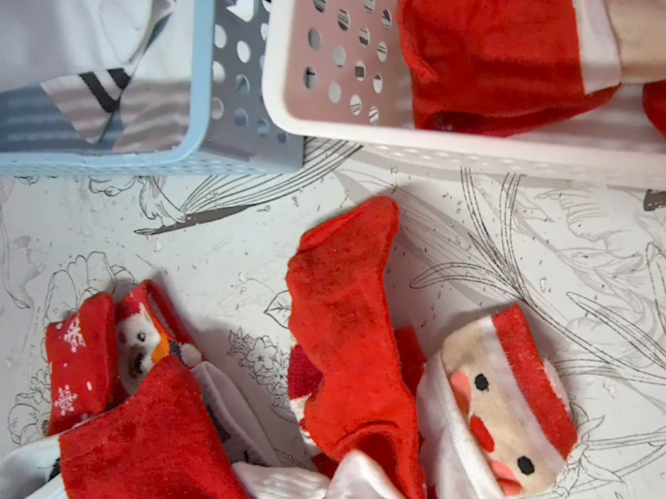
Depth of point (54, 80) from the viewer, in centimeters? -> The depth is 41.1 cm.
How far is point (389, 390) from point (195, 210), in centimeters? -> It's about 19.1 cm.
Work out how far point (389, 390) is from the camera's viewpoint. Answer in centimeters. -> Maybe 20.6 cm.
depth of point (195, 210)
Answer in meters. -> Roughly 0.343 m.
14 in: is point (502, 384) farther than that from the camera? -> No
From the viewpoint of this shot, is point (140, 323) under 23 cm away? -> No
